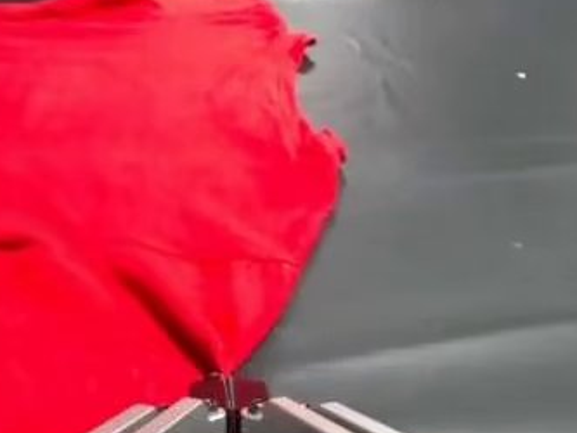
The camera depth at the spot at pixel column 491, row 194 is 0.322 m.
Measured from the camera, the closer of the spot at pixel column 453, row 49 and the spot at pixel column 54, row 172 is the spot at pixel column 54, row 172.
Of the spot at pixel column 203, row 51 and the spot at pixel column 572, row 319, the more remote from the camera is the spot at pixel column 203, row 51.
In the depth comparison of the spot at pixel column 513, row 312 and the spot at pixel column 534, row 2, the closer one is the spot at pixel column 513, row 312.
The segment joining the spot at pixel column 513, row 312 and the spot at pixel column 453, row 49 has a length of 0.257 m.
The straight-line distance between the spot at pixel column 491, row 194 and the spot at pixel column 54, row 172 is 0.231 m.
